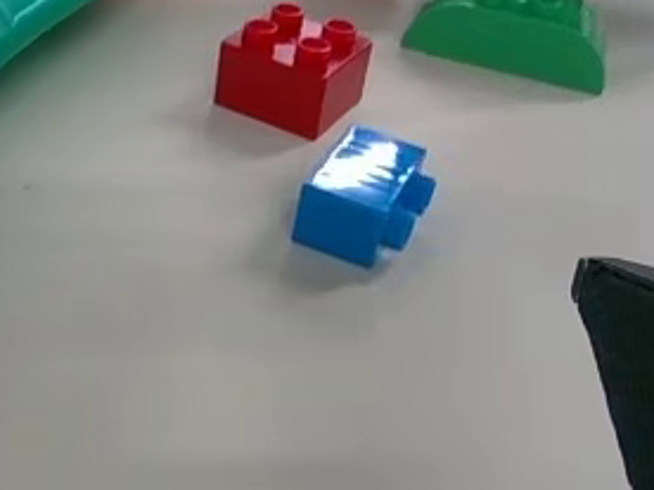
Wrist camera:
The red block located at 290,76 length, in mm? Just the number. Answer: 41
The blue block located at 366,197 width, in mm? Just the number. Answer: 25
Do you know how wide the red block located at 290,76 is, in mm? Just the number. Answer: 26
